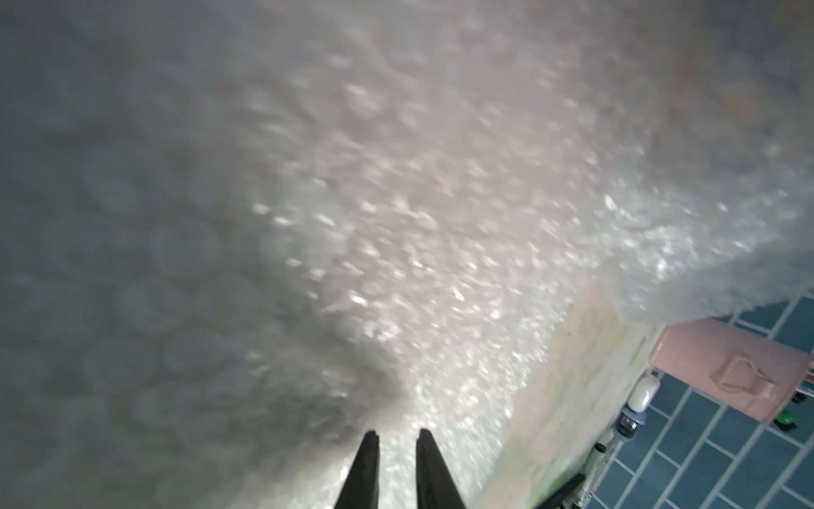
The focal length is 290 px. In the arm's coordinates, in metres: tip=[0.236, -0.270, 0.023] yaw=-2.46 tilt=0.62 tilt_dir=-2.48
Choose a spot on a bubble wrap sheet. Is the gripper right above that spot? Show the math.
Bubble wrap sheet: at (320, 200)
Where the gripper would land: (388, 415)
Offset right in the picture: about -0.014 m
Offset up in the picture: about 0.072 m
Picture right, in the arm's axes = (cos(yaw), sin(yaw)) = (cos(-2.46), sin(-2.46)) = (-0.777, -0.630)
Picture up, in the arm's axes = (-sin(yaw), cos(yaw)) = (0.630, -0.777)
Move = offset right * picture right + offset up * picture up = -0.014 * (-0.777, -0.630) + 0.072 * (0.630, -0.777) = (0.056, -0.047) m
Goal = tip + move = (0.236, -0.270) + (0.056, -0.047) = (0.292, -0.317) m
Length of the move = sqrt(0.056^2 + (-0.047)^2) = 0.073 m
Lined up (within 0.02 m)? 0.073 >= 0.02, so no
